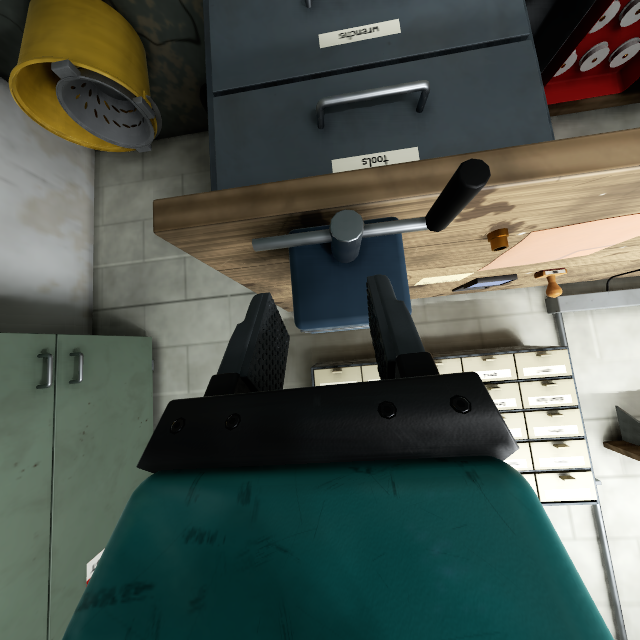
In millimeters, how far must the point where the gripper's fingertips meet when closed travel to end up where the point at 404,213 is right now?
210

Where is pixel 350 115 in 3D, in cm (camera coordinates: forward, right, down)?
(33.0, 4.4, -29.6)

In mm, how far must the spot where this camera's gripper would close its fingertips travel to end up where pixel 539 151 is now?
300

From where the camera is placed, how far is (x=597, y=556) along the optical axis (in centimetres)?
78.3

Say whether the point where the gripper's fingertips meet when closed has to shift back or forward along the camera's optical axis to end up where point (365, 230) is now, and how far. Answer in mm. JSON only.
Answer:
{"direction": "forward", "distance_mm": 43}

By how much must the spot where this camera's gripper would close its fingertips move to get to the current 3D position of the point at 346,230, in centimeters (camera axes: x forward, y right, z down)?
(3.6, 1.7, -6.0)

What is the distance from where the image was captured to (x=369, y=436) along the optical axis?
5.6 centimetres

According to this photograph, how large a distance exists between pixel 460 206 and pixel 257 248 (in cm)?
14.3

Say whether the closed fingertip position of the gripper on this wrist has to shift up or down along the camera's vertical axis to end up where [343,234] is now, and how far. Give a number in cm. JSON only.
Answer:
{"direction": "up", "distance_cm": 5.7}

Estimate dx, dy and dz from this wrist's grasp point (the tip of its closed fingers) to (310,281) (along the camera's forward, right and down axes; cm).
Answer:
(8.2, -1.1, -3.0)

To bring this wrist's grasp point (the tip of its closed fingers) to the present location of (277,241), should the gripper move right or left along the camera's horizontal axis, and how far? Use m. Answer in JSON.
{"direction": "left", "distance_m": 0.036}

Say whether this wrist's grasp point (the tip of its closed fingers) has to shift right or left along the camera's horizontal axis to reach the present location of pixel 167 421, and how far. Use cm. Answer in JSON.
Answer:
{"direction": "left", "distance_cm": 4.9}

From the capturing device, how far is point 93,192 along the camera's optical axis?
109.7 centimetres

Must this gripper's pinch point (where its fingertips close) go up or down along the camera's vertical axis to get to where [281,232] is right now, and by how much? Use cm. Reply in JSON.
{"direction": "up", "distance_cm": 10.6}

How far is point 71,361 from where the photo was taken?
0.672m

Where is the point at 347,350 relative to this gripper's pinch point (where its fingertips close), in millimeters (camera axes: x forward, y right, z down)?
(792, 109, 129)

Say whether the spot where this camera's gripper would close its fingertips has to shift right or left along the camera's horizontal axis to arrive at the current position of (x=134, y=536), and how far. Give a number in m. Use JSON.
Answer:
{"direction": "left", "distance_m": 0.043}

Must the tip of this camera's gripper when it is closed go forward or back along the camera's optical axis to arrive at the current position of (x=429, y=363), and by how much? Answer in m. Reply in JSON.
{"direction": "back", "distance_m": 0.060}
